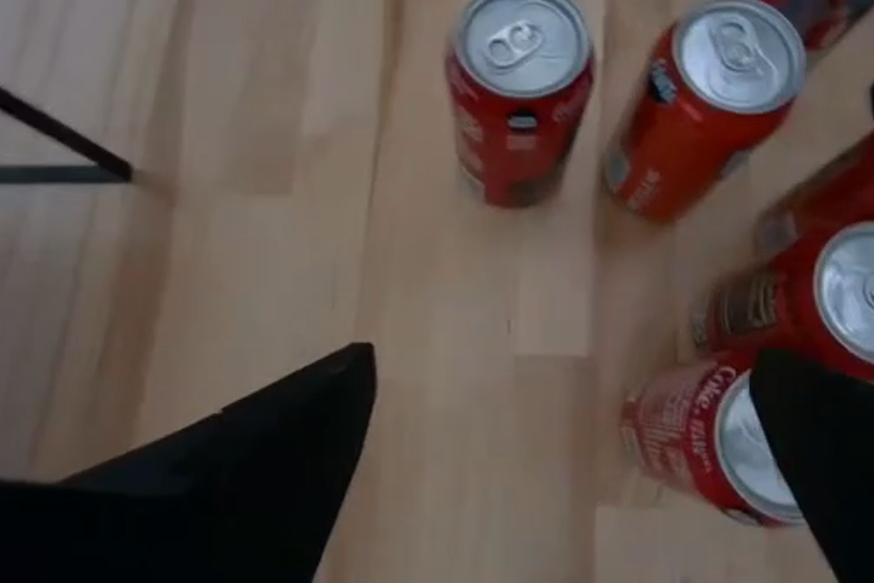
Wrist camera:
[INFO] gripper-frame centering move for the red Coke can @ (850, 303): right by 113 mm and down by 25 mm
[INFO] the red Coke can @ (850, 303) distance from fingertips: 150 mm
